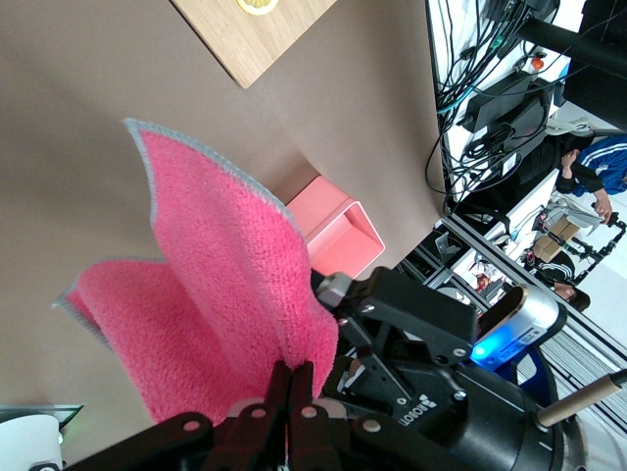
**Question:** Compared with the surface at 601,167, is the surface at 242,227 closer to the camera? True or false?
**Answer:** True.

**Question:** Please report the distance between the lens and the surface at 87,253. I need it in centimetres. Round it.
**Answer:** 53 cm.

**Question:** Work out how far the surface at 93,69 is from the camera's viewpoint. I need it in centimetres. Round it.
**Answer:** 39 cm.

**Question:** what is distance of the surface at 441,335 to the camera
I need it in centimetres. Round it.
**Answer:** 22 cm.

**Question:** Tell me the distance from the viewpoint to the surface at 131,316. I need it in centimetres. Round it.
**Answer:** 19 cm.

